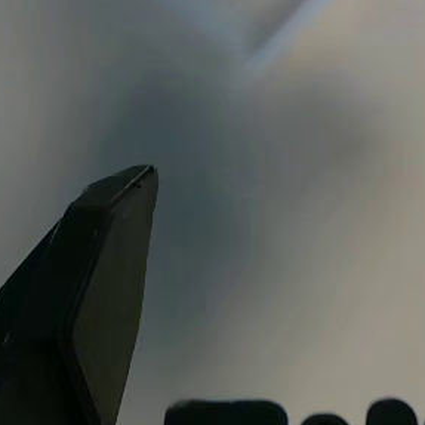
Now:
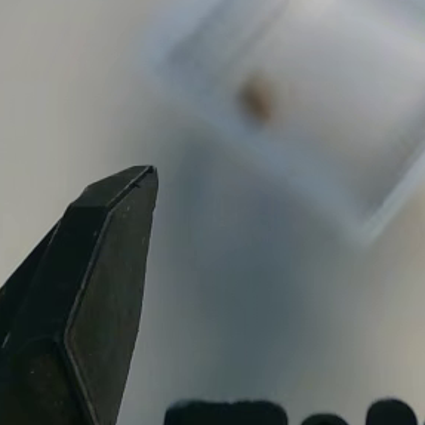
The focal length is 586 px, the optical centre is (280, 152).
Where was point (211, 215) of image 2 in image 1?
[90, 40]
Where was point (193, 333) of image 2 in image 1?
[65, 157]
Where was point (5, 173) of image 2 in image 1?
out of view
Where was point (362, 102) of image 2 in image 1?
out of view
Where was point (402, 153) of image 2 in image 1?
out of view
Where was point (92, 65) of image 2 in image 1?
out of view
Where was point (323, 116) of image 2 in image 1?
out of view
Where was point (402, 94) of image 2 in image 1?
out of view
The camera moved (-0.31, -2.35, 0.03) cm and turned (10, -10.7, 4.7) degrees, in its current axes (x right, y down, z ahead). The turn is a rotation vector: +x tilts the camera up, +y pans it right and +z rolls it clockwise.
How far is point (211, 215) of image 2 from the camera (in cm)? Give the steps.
Same point in image 1: (90, 40)
Lens distortion: small
With the camera's turn undone = (90, 40) rotated by (-10, 10.7, -4.7) degrees = (204, 157)
Parallax in y = 157 - 215 = -58 px
Pixels from centre = 157 - 152 = 5 px
Depth = (focal length * move down - pixels from centre * move ahead) / parallax = (586 * (-2.35) - 5 * 0.03) / (-58) = (-1377.1 - 0.15) / (-58) = -1377.25 / (-58) = 23.7 cm
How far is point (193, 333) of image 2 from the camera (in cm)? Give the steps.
Same point in image 1: (65, 157)
Lens distortion: small
With the camera's turn undone = (65, 157) rotated by (-10, 10.7, -4.7) degrees = (185, 271)
Parallax in y = 271 - 333 = -62 px
Pixels from centre = 271 - 152 = 119 px
Depth = (focal length * move down - pixels from centre * move ahead) / parallax = (586 * (-2.35) - 119 * 0.03) / (-62) = (-1377.1 - 3.57) / (-62) = -1380.67 / (-62) = 22.3 cm
